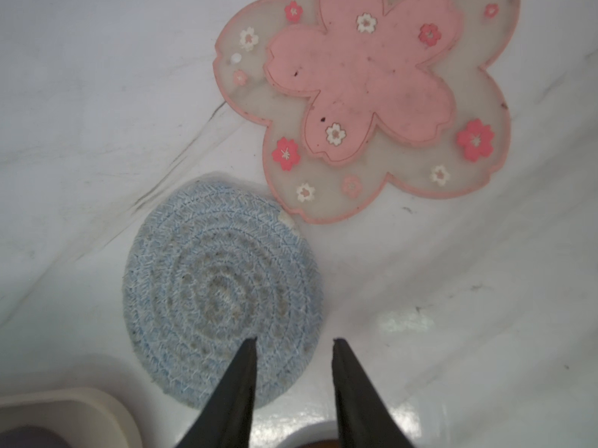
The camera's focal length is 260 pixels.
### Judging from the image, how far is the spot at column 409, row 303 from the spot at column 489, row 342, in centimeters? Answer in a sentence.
The vector from the spot at column 409, row 303 to the spot at column 489, row 342 has a length of 3.8 cm.

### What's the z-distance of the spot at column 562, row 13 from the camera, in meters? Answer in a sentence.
The z-distance from the camera to the spot at column 562, row 13 is 0.122 m.

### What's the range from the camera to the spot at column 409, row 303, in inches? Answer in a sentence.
The distance from the camera to the spot at column 409, row 303 is 5.0 in.

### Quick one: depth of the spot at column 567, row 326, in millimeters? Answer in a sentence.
Relative to the camera, the spot at column 567, row 326 sits at a depth of 120 mm.

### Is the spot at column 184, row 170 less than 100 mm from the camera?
No

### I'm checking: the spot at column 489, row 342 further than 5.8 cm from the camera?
Yes

